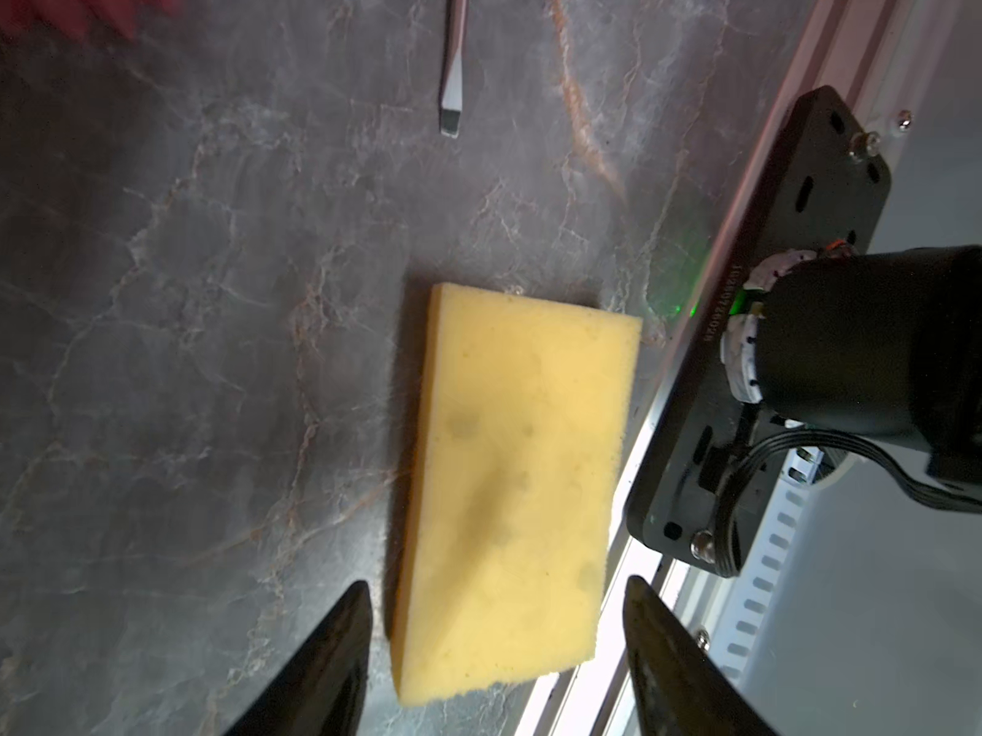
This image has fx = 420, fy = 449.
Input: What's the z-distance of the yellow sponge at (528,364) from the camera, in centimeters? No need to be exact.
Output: I'd say 12 cm.
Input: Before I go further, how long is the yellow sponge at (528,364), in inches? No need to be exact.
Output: 4 in.
